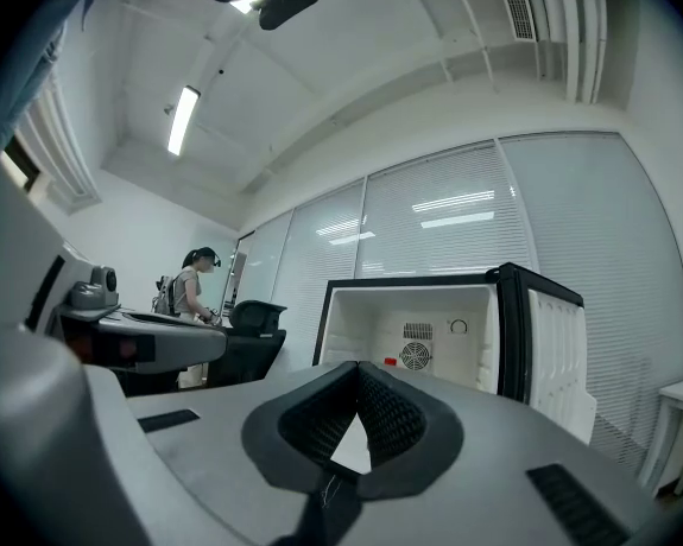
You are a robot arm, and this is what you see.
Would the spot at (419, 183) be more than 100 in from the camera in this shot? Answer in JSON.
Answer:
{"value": false}
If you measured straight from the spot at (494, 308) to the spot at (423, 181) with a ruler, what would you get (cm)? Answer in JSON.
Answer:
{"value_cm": 118.9}
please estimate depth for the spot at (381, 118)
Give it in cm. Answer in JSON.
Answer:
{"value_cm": 164.9}
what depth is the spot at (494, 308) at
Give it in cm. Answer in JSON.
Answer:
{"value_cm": 24.8}
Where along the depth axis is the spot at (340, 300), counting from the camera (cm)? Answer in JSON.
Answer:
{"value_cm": 47.9}
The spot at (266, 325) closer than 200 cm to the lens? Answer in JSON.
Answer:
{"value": true}
